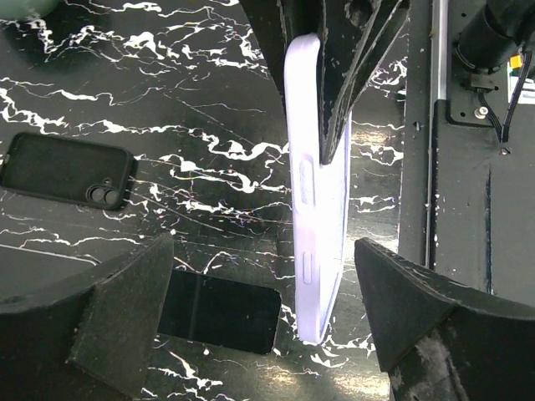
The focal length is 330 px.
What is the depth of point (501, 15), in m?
0.33
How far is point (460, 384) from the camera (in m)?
0.07
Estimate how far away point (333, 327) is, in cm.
35.1
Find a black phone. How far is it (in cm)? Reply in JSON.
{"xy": [229, 313], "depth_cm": 34.8}
